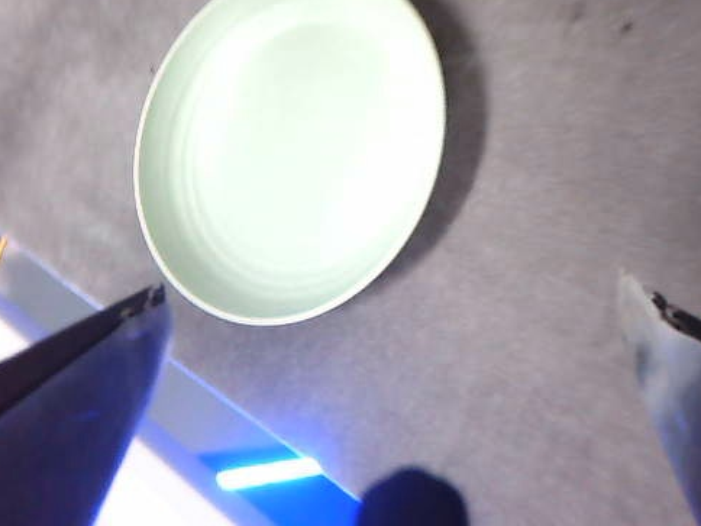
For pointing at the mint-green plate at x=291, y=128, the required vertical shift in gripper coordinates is down.
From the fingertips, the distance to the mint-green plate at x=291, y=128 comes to 0.244 meters.
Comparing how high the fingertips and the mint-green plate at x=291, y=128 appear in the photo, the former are lower.
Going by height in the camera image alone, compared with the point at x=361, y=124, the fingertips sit lower.
